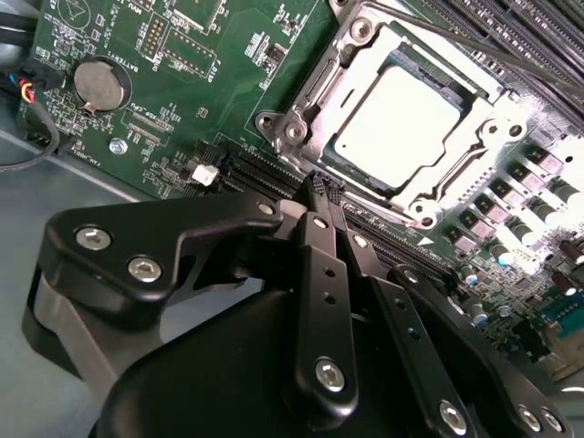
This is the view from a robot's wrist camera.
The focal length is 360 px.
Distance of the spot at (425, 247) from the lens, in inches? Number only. 7.5
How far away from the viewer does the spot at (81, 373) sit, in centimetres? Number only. 7.0
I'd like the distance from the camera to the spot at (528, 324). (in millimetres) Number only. 212
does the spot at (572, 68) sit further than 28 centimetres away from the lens no
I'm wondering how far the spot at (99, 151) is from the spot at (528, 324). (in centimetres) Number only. 25.3
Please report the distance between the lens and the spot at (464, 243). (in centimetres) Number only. 18.0
